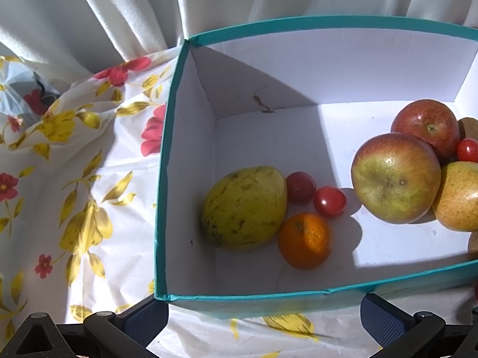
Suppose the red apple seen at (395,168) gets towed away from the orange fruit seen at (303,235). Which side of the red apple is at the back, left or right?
left
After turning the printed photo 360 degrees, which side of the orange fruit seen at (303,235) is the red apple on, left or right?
right
